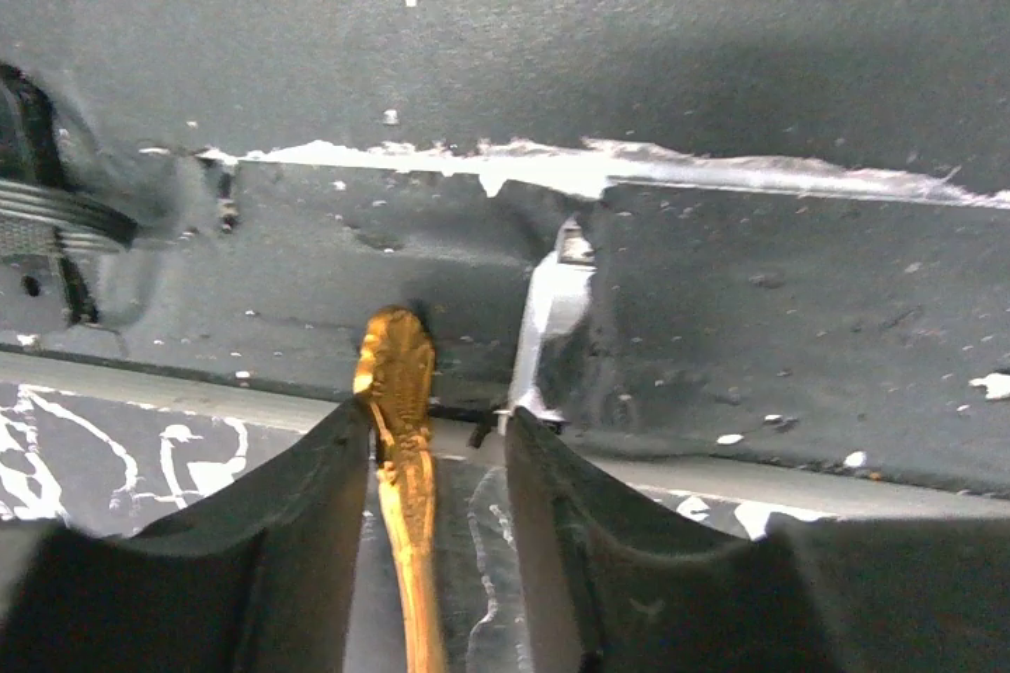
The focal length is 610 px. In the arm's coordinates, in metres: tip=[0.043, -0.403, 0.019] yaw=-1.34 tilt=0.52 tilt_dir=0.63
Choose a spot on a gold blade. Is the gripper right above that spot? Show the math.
Gold blade: pixel (397, 358)
Spot straight below the gripper: (441, 403)
Gap right in the picture ≈ -0.009 m
Gap up in the picture ≈ 0.015 m
Picture right, in the arm's axes = (cos(yaw), sin(yaw)) = (cos(-1.34), sin(-1.34)) = (0.229, -0.973)
Picture up, in the arm's axes = (-sin(yaw), cos(yaw)) = (0.973, 0.229)
Move = gap right * picture right + gap up * picture up = -0.009 * (0.229, -0.973) + 0.015 * (0.973, 0.229) = (0.013, 0.012) m
Goal = tip + move = (0.043, -0.403) + (0.013, 0.012) = (0.056, -0.391) m
Length of the move = sqrt(0.013^2 + 0.012^2) = 0.018 m
Lined up (within 0.02 m)? 0.018 < 0.02, so yes
